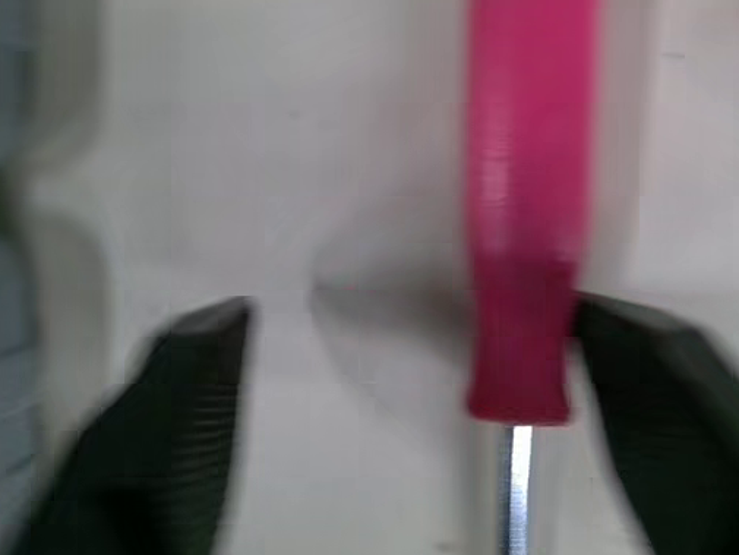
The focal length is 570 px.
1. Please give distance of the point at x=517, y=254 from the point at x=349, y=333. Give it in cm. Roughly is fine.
4 cm
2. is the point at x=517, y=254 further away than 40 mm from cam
Yes
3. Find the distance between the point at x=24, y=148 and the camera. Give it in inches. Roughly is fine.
5 in
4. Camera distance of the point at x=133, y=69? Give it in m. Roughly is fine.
0.11 m
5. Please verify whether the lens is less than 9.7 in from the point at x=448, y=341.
Yes
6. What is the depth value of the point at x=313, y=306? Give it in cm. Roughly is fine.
11 cm
